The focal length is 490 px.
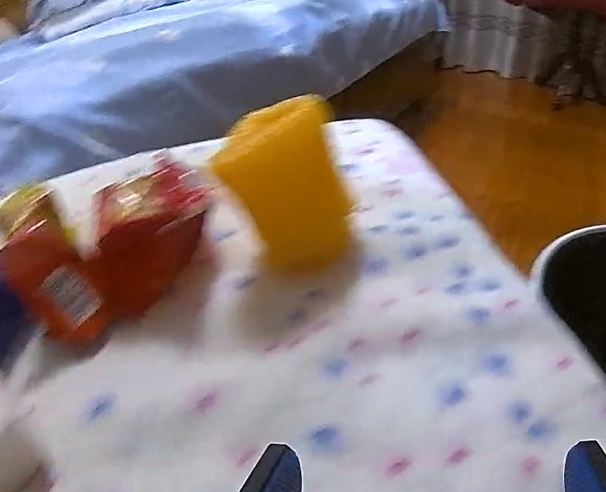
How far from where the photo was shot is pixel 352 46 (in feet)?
3.692

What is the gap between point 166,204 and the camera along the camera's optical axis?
9.44 inches

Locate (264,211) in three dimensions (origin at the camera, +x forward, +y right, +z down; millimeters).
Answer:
(246, -19, -17)

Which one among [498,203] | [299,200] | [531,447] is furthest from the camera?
[498,203]

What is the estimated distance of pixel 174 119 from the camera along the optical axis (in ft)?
2.237

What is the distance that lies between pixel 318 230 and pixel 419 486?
0.143 meters

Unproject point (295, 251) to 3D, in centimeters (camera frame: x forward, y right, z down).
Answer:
(25.3, -0.4, 0.3)

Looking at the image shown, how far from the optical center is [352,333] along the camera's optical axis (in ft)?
0.683

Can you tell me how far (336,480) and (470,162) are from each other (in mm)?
1386

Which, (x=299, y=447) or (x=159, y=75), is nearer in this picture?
(x=299, y=447)

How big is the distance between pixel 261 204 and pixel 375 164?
124mm

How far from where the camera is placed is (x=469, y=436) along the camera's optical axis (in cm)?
15.9

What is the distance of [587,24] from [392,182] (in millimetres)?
2202

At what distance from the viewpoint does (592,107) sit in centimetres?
192.4

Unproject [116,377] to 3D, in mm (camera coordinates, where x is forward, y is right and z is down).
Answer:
(203, -86, 54)

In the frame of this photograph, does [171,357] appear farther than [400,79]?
No

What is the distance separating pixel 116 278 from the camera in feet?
0.762

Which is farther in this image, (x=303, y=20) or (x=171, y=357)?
(x=303, y=20)

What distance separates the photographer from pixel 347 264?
0.248 metres

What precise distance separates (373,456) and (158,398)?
0.303 ft

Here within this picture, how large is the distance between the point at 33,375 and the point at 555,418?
9.33 inches

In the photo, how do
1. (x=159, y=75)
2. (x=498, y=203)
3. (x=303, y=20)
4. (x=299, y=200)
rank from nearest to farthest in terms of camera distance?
(x=299, y=200)
(x=159, y=75)
(x=303, y=20)
(x=498, y=203)

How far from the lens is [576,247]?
309mm
